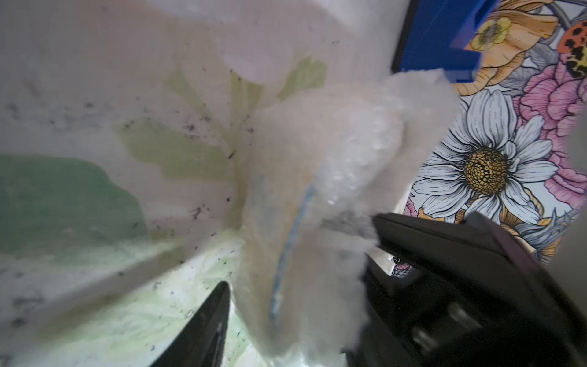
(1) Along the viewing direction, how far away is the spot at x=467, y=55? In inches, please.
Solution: Roughly 6.8 in.
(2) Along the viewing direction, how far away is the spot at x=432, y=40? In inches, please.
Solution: Roughly 7.2 in.
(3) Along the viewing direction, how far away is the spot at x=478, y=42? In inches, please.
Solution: Roughly 18.4 in.
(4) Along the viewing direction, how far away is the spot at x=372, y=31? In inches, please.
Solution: Roughly 6.0 in.
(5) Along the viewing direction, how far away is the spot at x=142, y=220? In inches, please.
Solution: Roughly 3.0 in.
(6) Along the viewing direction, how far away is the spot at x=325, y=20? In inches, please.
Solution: Roughly 4.4 in.
